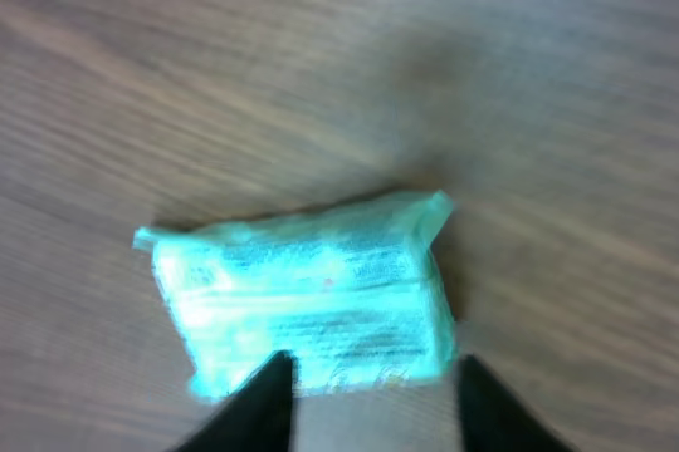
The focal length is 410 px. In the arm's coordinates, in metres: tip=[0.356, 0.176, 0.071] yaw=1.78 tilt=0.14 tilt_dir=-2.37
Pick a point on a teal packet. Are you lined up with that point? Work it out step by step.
Teal packet: at (314, 284)
Where the gripper would land: (398, 286)
Gap right in the image ≈ -0.029 m
Gap up in the image ≈ -0.001 m
Image right, in the arm's axes = (cos(yaw), sin(yaw)) = (cos(1.78), sin(1.78)) = (-0.208, 0.978)
Image up, in the arm's axes = (-sin(yaw), cos(yaw)) = (-0.978, -0.208)
Move = gap right * image right + gap up * image up = -0.029 * (-0.208, 0.978) + (-0.001) * (-0.978, -0.208) = (0.007, -0.028) m
Goal = tip + move = (0.356, 0.176) + (0.007, -0.028) = (0.363, 0.148) m
Length of the move = sqrt(0.007^2 + (-0.028)^2) = 0.029 m
Lined up (within 0.02 m)? 0.029 >= 0.02, so no
